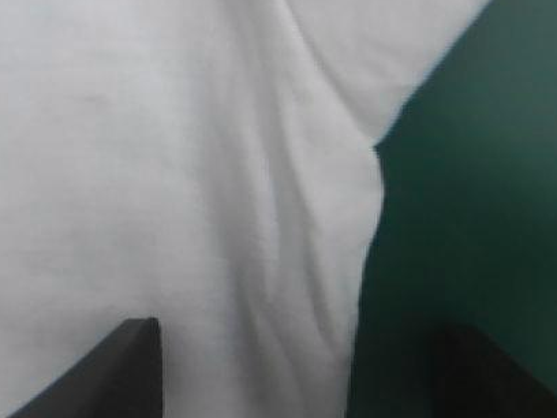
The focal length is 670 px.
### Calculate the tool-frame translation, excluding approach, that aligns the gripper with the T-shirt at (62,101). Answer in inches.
Go 1.6 inches to the left and 1.8 inches up.

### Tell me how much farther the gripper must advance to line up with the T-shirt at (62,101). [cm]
The T-shirt at (62,101): 1.5 centimeters.

